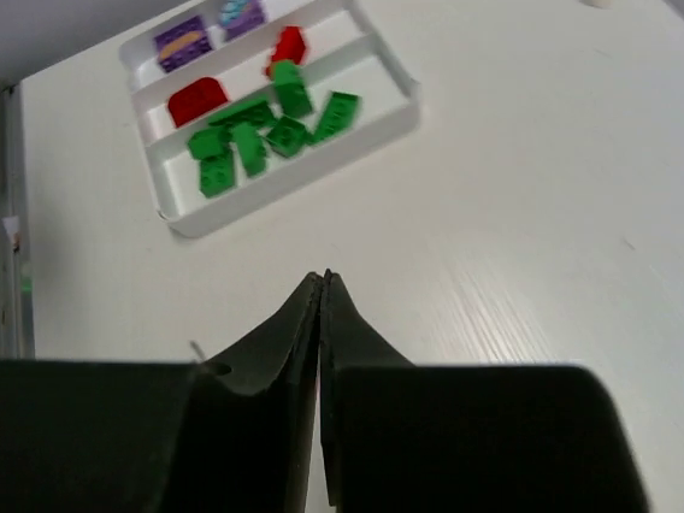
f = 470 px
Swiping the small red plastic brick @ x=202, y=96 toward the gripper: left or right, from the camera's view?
right
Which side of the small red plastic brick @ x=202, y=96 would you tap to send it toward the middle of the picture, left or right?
left
